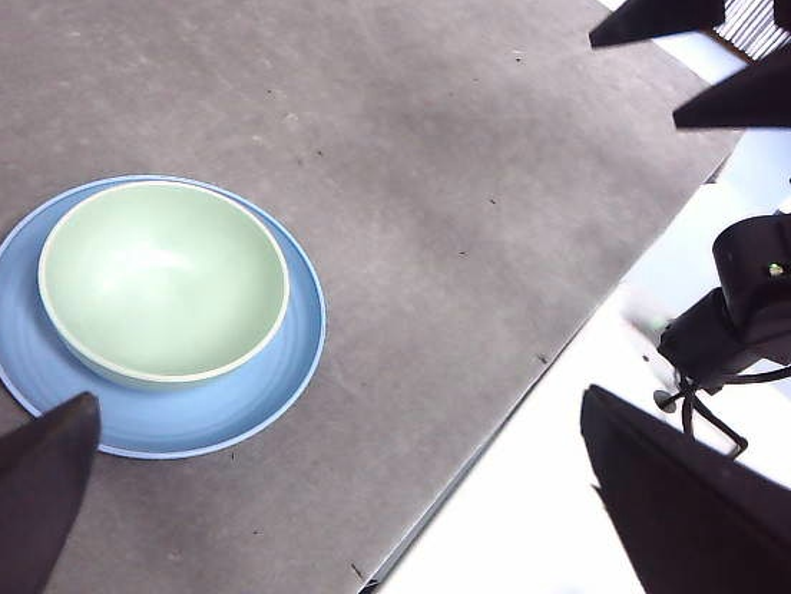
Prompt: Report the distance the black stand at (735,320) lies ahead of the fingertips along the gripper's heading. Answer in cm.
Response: 31.6 cm

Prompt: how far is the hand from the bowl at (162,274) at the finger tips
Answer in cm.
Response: 33.3 cm

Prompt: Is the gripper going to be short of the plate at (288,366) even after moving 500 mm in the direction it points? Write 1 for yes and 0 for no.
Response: 0

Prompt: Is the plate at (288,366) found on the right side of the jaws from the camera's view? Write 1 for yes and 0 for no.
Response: 0

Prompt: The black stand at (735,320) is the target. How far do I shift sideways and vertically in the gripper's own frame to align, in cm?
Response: 28.0 cm to the right; 14.0 cm down

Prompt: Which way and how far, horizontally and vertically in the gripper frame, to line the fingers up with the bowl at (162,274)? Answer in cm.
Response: 12.1 cm to the left; 9.6 cm down

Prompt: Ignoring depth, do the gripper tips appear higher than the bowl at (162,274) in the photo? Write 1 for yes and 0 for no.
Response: 0

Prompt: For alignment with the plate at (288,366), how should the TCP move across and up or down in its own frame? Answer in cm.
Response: 3.6 cm to the left; 14.3 cm down

